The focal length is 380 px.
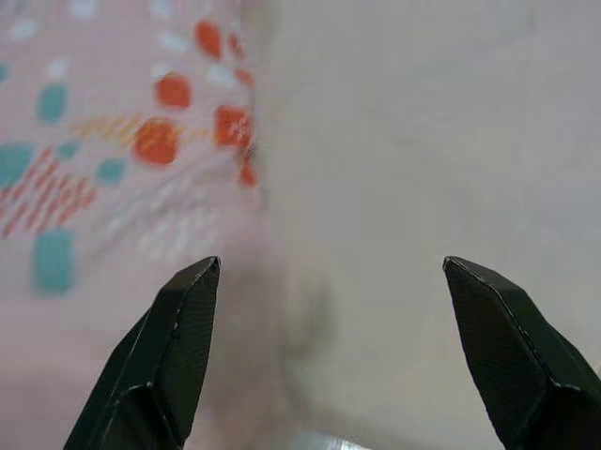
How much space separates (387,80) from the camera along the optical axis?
45.6 centimetres

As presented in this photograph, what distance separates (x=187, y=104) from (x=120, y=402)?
0.259m

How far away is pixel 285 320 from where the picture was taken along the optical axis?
33.4cm

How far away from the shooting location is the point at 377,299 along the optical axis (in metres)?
0.337

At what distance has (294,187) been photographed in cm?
39.2

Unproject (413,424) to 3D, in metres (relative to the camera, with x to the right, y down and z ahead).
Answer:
(0.090, 0.160, 0.294)

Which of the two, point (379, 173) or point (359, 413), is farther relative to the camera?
point (379, 173)

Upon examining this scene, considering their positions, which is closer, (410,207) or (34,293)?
(34,293)

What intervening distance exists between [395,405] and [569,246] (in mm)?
218

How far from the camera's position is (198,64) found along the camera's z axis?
12.37 inches

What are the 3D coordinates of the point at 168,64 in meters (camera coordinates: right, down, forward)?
(-0.101, -0.121, 0.295)

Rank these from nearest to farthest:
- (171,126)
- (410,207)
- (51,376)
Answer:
(51,376), (171,126), (410,207)

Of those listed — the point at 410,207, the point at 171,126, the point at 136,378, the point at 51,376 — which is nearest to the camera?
the point at 136,378

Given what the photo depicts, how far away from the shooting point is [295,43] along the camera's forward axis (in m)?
0.491

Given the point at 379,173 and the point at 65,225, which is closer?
the point at 65,225

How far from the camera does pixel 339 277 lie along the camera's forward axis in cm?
34.8

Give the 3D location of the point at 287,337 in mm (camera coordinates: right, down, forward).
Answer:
(-9, 101, 328)

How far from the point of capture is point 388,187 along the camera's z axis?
0.388 m

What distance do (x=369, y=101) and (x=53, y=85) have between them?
0.312 metres

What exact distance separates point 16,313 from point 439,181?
0.360 metres

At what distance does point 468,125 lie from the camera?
16.51 inches

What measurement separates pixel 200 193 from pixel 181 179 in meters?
0.016

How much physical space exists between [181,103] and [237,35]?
0.176 metres
